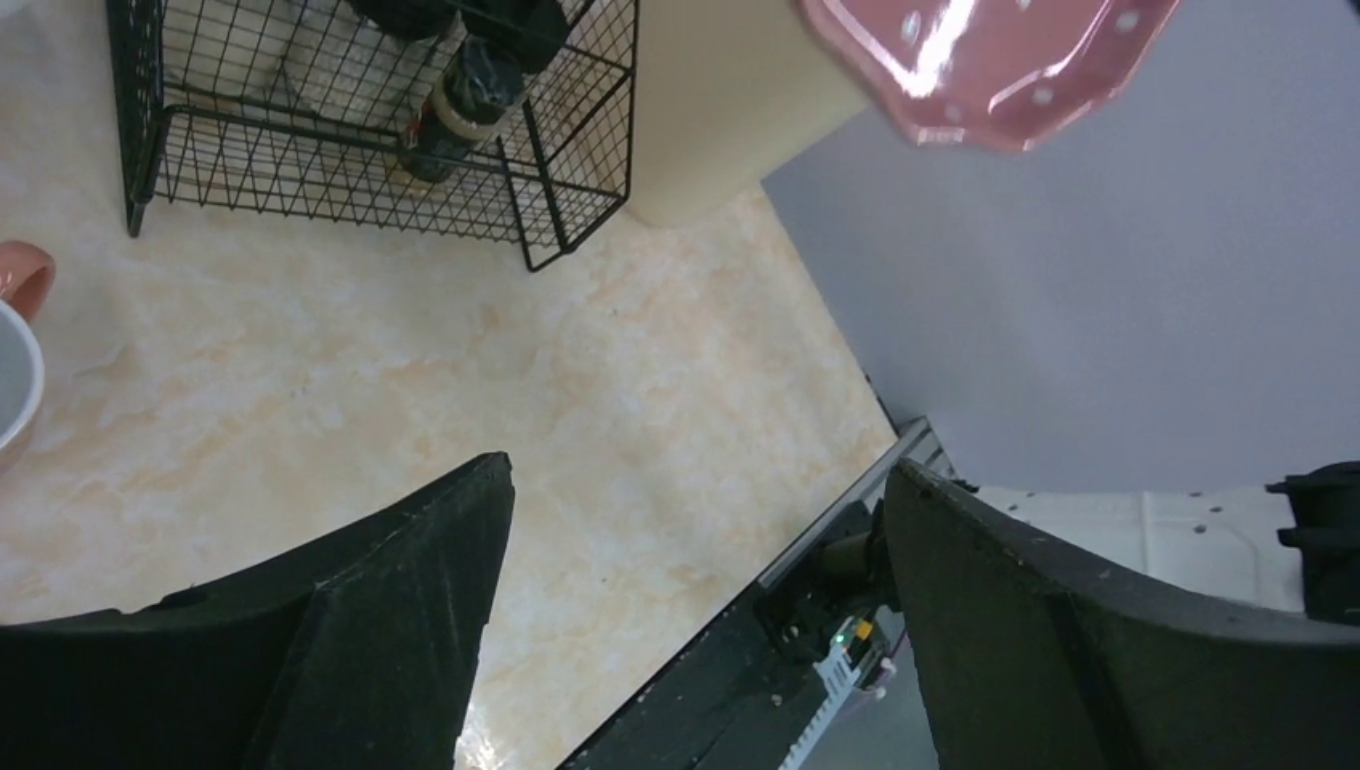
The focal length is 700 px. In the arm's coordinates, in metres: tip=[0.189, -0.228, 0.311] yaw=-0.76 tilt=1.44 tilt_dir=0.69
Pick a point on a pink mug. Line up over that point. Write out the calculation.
Pink mug: at (21, 368)
Where the gripper would land: (312, 652)
Gap right in the picture ≈ -0.138 m
Gap up in the picture ≈ 0.068 m
Picture right, in the arm's axes = (cos(yaw), sin(yaw)) = (cos(-0.76), sin(-0.76)) = (0.725, -0.689)
Picture up, in the arm's axes = (-sin(yaw), cos(yaw)) = (0.689, 0.725)
Move = gap right · picture right + gap up · picture up = -0.138 · (0.725, -0.689) + 0.068 · (0.689, 0.725) = (-0.053, 0.144) m
Goal = tip + move = (0.189, -0.228) + (-0.053, 0.144) = (0.136, -0.084) m
Distance to move = √((-0.053)² + 0.144²) = 0.153 m
Lined up before moving (within 0.02 m)? 0.153 ≥ 0.02, so no
